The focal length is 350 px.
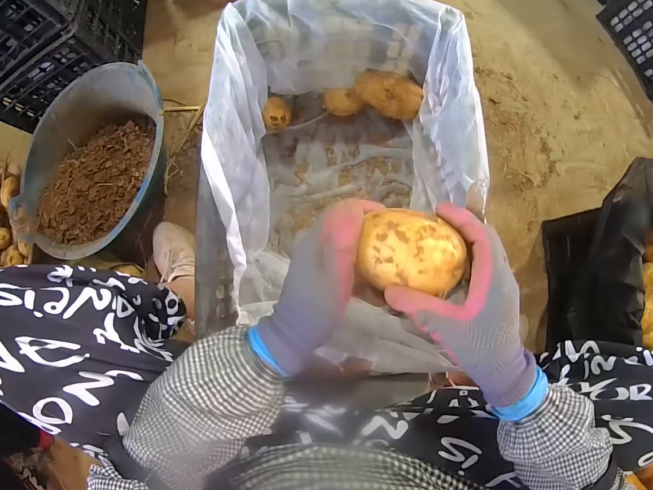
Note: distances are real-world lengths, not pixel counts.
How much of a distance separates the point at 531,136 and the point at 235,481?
35.05 inches

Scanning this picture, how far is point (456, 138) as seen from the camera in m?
0.405

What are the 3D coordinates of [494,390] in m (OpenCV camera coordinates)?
(0.136, 0.116, 0.240)

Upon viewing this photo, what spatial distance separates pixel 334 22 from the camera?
44.6 cm

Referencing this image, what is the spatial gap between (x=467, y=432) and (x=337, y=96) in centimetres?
58.9

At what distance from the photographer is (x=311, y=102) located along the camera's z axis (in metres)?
0.692

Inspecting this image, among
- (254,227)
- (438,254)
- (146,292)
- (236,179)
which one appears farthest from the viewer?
(254,227)

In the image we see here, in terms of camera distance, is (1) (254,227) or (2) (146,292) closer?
(2) (146,292)

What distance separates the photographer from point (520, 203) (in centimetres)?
68.3

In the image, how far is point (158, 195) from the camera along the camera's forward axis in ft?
2.274

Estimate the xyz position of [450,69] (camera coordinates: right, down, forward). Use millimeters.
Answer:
(164, -249, 417)

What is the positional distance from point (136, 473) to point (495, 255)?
34.8 cm

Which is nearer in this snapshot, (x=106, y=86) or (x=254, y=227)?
(x=254, y=227)

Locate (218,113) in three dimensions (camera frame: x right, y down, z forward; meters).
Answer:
(-0.136, -0.167, 0.401)

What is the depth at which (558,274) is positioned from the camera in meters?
0.617

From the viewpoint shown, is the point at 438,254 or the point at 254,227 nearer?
the point at 438,254

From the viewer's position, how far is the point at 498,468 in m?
0.288

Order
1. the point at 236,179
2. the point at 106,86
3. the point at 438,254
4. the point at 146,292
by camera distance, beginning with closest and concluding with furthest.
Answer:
the point at 438,254 < the point at 146,292 < the point at 236,179 < the point at 106,86

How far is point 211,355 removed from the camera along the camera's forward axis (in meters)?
0.255

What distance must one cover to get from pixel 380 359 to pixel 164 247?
46.6 centimetres

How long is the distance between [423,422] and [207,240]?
0.324 m

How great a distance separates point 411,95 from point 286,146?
10.26 inches

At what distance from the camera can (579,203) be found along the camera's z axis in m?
0.679
